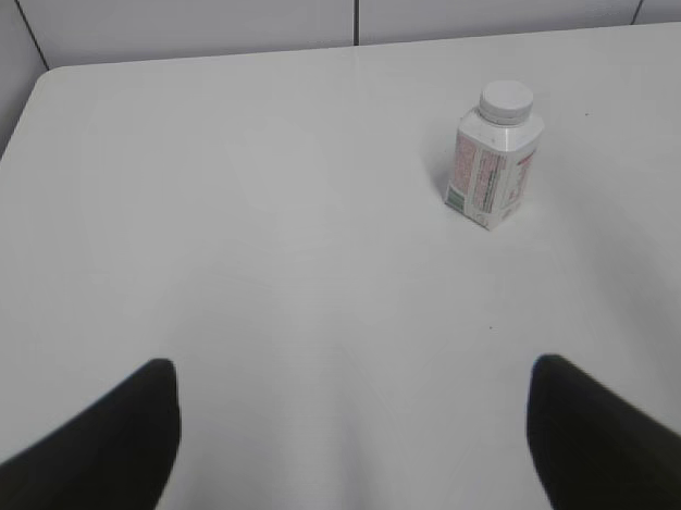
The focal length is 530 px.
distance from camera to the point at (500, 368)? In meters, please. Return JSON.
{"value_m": 0.375}

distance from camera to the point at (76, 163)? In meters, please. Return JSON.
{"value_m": 0.539}

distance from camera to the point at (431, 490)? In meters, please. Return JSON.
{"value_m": 0.324}

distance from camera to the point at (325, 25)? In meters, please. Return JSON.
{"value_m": 0.666}

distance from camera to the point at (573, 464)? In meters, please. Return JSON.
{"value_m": 0.093}

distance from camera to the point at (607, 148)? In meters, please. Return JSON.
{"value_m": 0.527}

